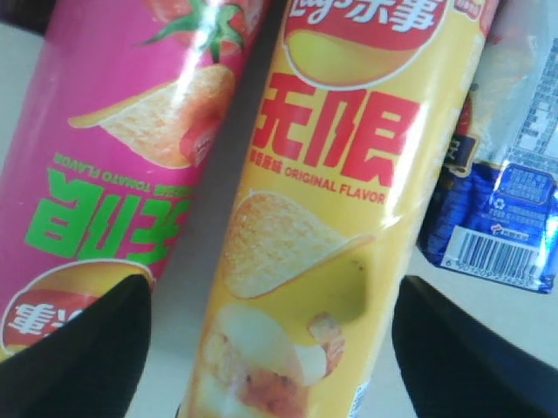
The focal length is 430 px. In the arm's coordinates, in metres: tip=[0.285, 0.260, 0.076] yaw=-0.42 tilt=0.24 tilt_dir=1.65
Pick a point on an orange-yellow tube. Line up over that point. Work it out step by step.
Orange-yellow tube: at (331, 200)
Where the gripper would land: (279, 291)
Offset right in the picture ≈ 0.015 m
Offset up in the picture ≈ 0.028 m
Picture right, in the arm's axes = (cos(yaw), sin(yaw)) = (cos(-0.42), sin(-0.42)) = (0.913, -0.408)
Picture up, in the arm's axes = (-sin(yaw), cos(yaw)) = (0.408, 0.913)
Move = offset right * picture right + offset up * picture up = 0.015 * (0.913, -0.408) + 0.028 * (0.408, 0.913) = (0.025, 0.019) m
New position = tip + move = (0.285, 0.260) + (0.025, 0.019) = (0.310, 0.279) m
Distance to move = sqrt(0.025^2 + 0.019^2) = 0.031 m
Lined up before the move (within 0.02 m)? 0.031 >= 0.02, so no
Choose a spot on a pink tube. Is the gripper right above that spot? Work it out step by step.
Pink tube: at (132, 131)
Where the gripper would land: (279, 291)
Offset right in the picture ≈ -0.046 m
Offset up in the picture ≈ 0.047 m
Picture right, in the arm's axes = (cos(yaw), sin(yaw)) = (cos(-0.42), sin(-0.42)) = (0.913, -0.408)
Picture up, in the arm's axes = (-sin(yaw), cos(yaw)) = (0.408, 0.913)
Move = offset right * picture right + offset up * picture up = -0.046 * (0.913, -0.408) + 0.047 * (0.408, 0.913) = (-0.023, 0.062) m
New position = tip + move = (0.285, 0.260) + (-0.023, 0.062) = (0.262, 0.322) m
Distance to move = sqrt((-0.023)^2 + 0.062^2) = 0.066 m
Lined up (within 0.02 m)? 0.066 >= 0.02, so no
